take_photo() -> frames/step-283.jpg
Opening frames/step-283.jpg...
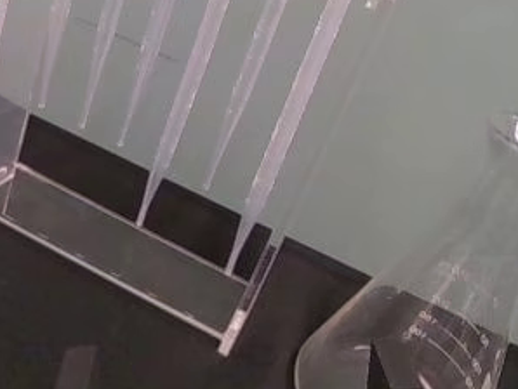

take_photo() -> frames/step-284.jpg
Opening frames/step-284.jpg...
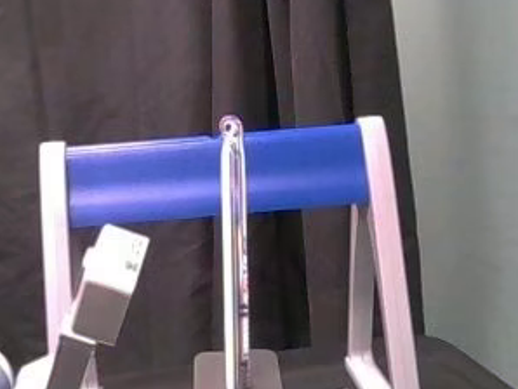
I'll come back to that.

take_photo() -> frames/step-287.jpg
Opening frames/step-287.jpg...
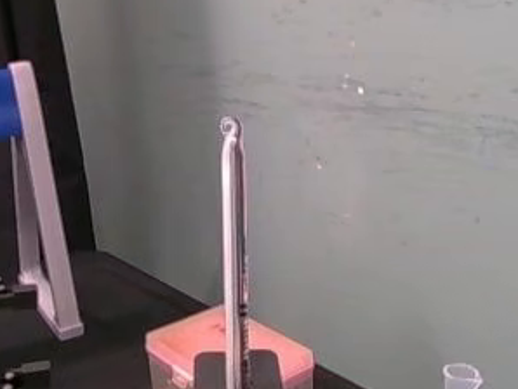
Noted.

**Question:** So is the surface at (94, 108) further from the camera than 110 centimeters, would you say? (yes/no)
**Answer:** Yes

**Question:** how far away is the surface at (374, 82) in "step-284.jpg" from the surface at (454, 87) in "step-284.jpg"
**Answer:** Roughly 36.9 centimeters

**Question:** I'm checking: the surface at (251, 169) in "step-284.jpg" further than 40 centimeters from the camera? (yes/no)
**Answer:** Yes

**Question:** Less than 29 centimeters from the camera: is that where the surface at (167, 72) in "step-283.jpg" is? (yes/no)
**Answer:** No

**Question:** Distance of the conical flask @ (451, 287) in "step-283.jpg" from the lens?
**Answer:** Roughly 27.9 centimeters

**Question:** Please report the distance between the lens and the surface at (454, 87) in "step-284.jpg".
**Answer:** Roughly 125.2 centimeters

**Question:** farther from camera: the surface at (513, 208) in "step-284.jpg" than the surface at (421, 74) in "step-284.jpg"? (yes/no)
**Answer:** No

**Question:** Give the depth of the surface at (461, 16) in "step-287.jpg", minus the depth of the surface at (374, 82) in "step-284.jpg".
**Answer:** -20.6 centimeters

